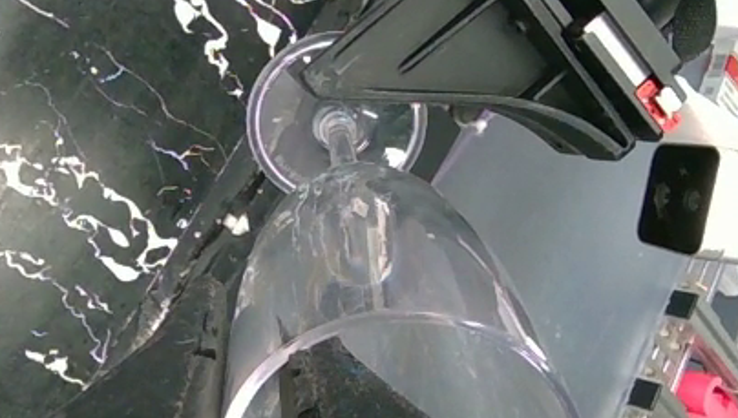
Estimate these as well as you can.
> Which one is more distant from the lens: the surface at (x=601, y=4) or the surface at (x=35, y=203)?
The surface at (x=35, y=203).
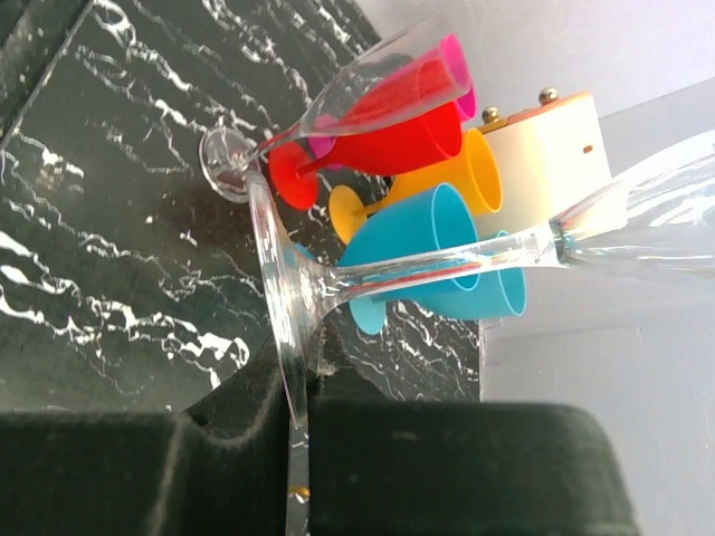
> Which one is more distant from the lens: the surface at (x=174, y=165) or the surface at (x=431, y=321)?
The surface at (x=431, y=321).
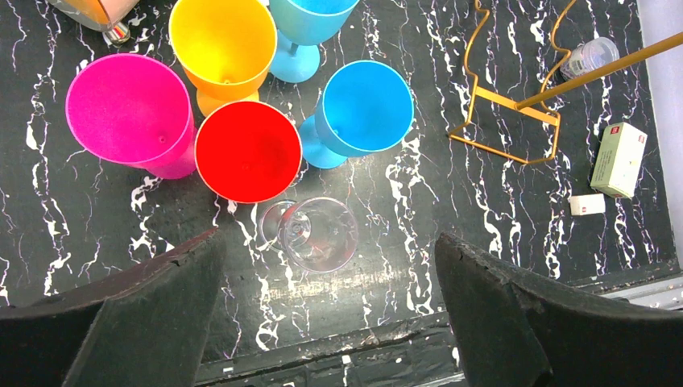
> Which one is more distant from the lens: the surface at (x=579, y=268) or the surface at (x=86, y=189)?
The surface at (x=579, y=268).
